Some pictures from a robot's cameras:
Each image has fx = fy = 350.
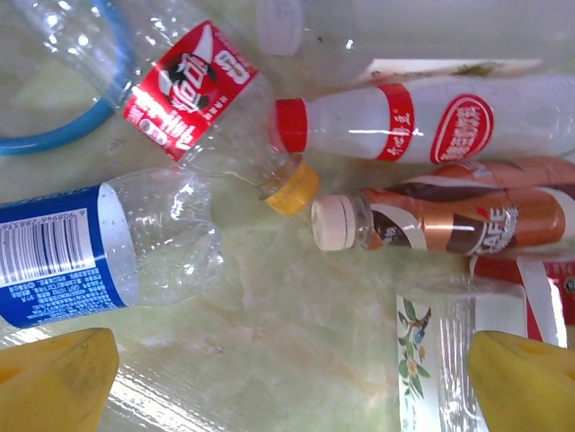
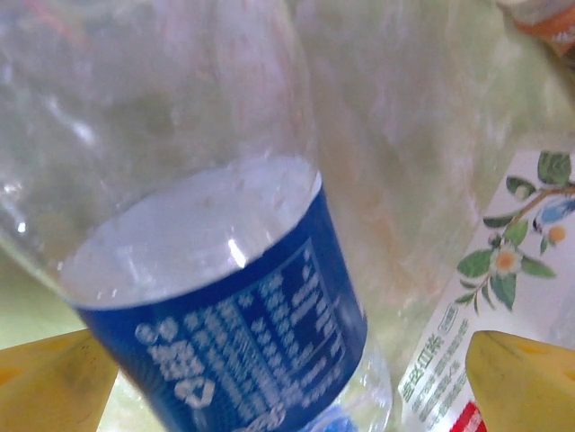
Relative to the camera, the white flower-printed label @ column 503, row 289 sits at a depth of 0.122 m.
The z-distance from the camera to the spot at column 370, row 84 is 0.118 m.
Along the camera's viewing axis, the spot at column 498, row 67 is 0.136 m out.
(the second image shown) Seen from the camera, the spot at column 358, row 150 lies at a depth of 0.122 m.
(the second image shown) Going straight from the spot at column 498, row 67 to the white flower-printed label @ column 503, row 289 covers 0.084 m.
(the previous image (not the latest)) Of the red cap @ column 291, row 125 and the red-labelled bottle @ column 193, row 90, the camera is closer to the red-labelled bottle.
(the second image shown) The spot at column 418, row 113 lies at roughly 0.127 m from the camera.
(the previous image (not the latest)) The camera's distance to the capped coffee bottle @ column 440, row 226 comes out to 0.198 m.
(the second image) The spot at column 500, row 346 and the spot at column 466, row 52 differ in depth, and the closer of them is the spot at column 500, row 346.
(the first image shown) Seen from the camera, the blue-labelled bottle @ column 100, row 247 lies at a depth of 0.137 m.
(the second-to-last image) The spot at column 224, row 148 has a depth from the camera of 0.159 m.
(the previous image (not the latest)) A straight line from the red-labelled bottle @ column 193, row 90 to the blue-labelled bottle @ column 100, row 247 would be 0.073 m long.
